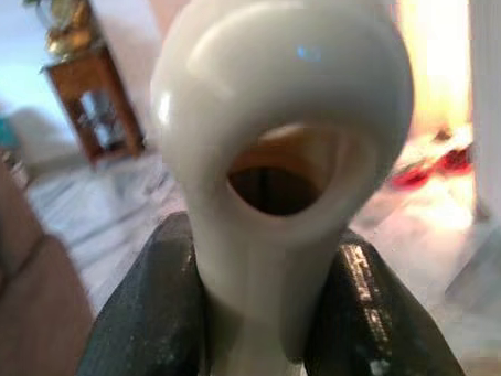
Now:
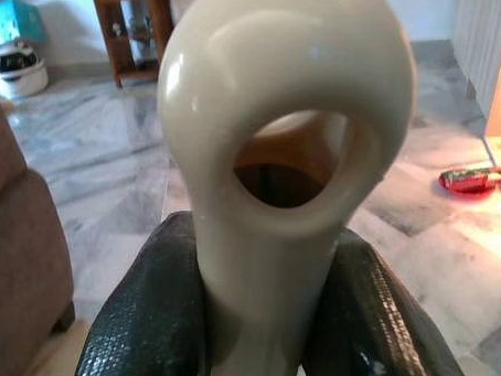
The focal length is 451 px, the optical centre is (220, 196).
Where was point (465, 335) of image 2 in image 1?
[432, 288]
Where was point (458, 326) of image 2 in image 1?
[426, 284]
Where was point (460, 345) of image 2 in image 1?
[431, 297]
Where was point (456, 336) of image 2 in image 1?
[426, 291]
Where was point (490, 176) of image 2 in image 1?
[424, 167]
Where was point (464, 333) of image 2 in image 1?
[431, 287]
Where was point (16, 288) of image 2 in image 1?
[57, 330]
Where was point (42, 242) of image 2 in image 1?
[71, 289]
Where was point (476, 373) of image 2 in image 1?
[446, 314]
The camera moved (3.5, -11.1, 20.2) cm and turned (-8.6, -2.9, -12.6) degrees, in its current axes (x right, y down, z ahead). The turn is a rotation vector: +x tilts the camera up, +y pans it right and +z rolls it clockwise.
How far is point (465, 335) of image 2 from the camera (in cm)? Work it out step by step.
In image 1: (432, 288)
Lens distortion: small
Without the rotation = (432, 288) rotated by (8.6, 2.9, 12.6) degrees = (436, 267)
Disparity in y = 267 − 335 = -68 px
Pixels from centre = 267 − 196 = 71 px
Depth = (focal length × move down − pixels from centre × move ahead) ÷ disparity = (451 × (-11.1) − 71 × 20.2) ÷ (-68) = (-5006.1 − 1434.2) ÷ (-68) = -6440.3 ÷ (-68) = 94.7 cm
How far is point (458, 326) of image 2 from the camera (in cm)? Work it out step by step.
In image 1: (426, 284)
Lens distortion: small
Without the rotation = (426, 284) rotated by (8.6, 2.9, 12.6) degrees = (431, 262)
Disparity in y = 262 − 326 = -64 px
Pixels from centre = 262 − 196 = 66 px
Depth = (focal length × move down − pixels from centre × move ahead) ÷ disparity = (451 × (-11.1) − 66 × 20.2) ÷ (-64) = (-5006.1 − 1333.2) ÷ (-64) = -6339.3 ÷ (-64) = 99.1 cm
